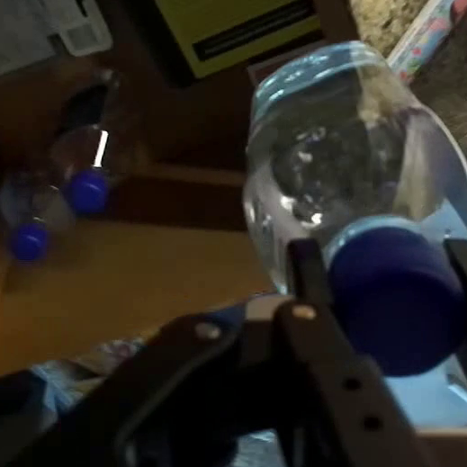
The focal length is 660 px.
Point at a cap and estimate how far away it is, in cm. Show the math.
Pixel: (396, 289)
Opposite edges: (360, 234), (435, 366)
Apparent size = sqrt((435 - 360)^2 + (366 - 234)^2) = 152 px
Real size: about 3.4 cm
Depth = focal length * real size / apparent size = 660 * 3.4 / 152 = 14.8 cm
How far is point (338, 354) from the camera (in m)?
0.11
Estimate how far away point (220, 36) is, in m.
0.61
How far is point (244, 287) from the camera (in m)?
0.53
